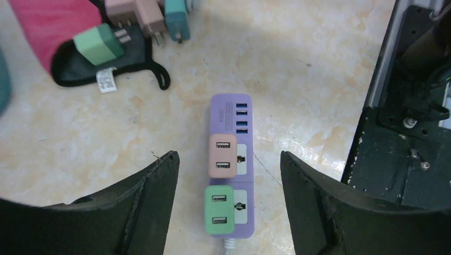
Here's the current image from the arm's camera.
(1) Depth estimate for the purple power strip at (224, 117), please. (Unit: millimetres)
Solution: 265 mm
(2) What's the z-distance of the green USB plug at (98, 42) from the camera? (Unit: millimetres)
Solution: 281 mm
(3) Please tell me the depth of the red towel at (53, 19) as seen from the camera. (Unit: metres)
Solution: 0.322 m
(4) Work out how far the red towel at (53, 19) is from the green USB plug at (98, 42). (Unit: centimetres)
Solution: 10.7 cm
